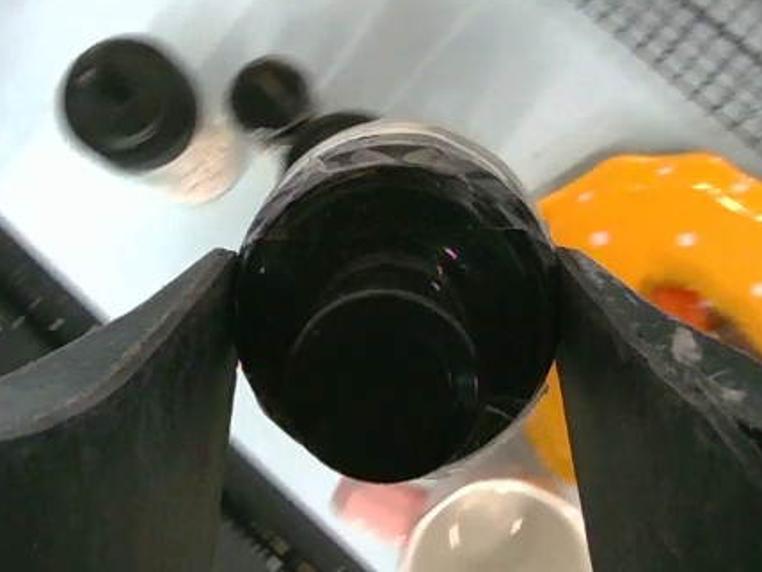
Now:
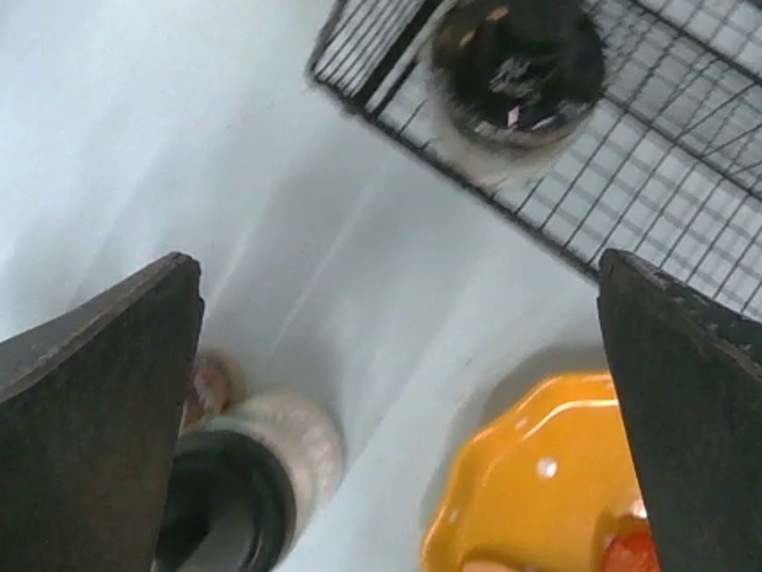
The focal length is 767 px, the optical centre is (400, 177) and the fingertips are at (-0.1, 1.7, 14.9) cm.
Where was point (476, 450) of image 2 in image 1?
[544, 210]
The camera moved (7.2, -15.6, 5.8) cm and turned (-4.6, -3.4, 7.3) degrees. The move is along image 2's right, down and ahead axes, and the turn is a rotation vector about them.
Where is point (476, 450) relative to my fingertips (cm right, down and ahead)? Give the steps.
Match in image 1: (544, 210)
Lens distortion: small
With the camera's turn undone = (544, 210) rotated by (4.6, 3.4, -7.3) degrees = (591, 127)
Parallax in y = 127 − 450 = -323 px
Pixels from centre = 127 − 177 = -50 px
Depth = (focal length × move down − pixels from centre × move ahead) / parallax = (767 × (-15.6) − (-50) × 5.8) / (-323) = (-11965.2 − (-290)) / (-323) = -11675.2 / (-323) = 36.1 cm
Right of the camera = (x − centre x) × depth / focal length = (476 − 400) × 36.1 / 767 = 3.6 cm
Down from the camera = (y − centre y) × depth / focal length = (450 − 177) × 36.1 / 767 = 12.8 cm
From the fingertips = (right, down, depth) − fingertips = (3.6, 12.8, 36.1) − (-0.1, 1.7, 14.9) = (3.7, 11.1, 21.2) cm
Is that point where the fingertips would close? no
